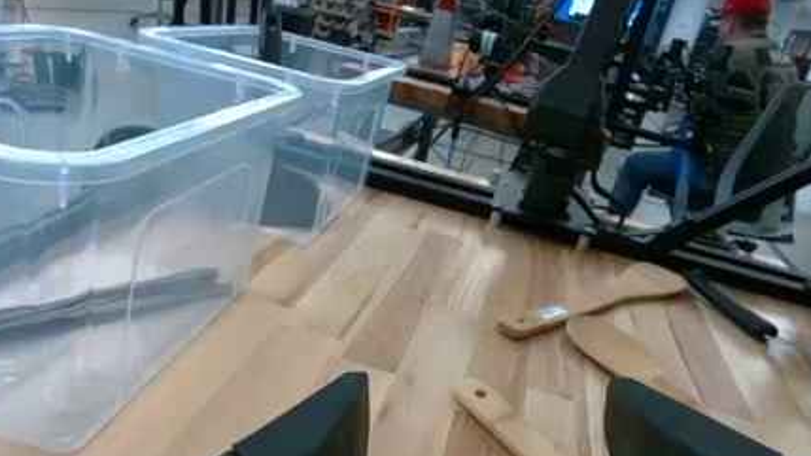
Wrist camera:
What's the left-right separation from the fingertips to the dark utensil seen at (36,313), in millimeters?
left 184 millimeters
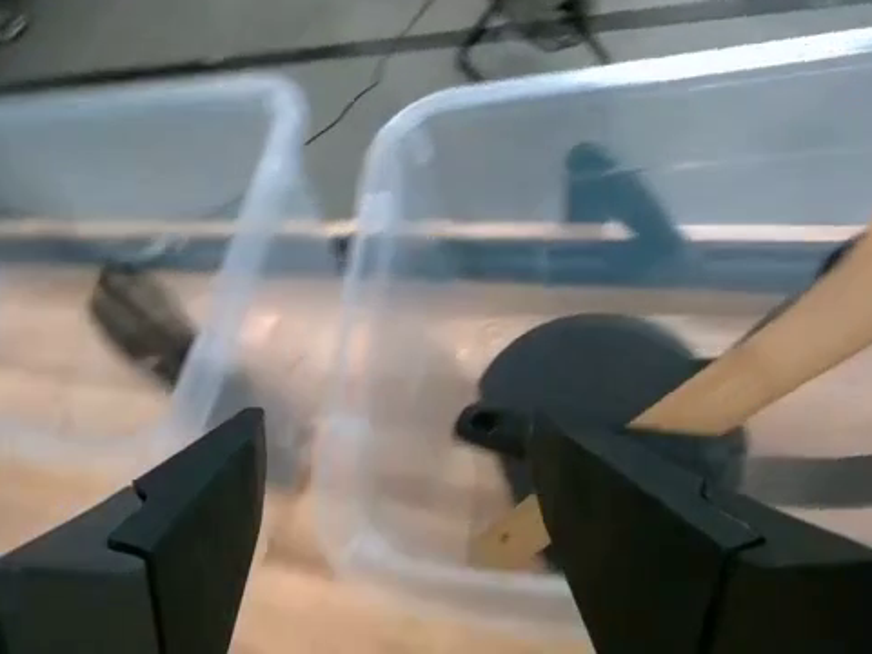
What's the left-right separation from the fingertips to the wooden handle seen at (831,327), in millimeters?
right 154 millimeters
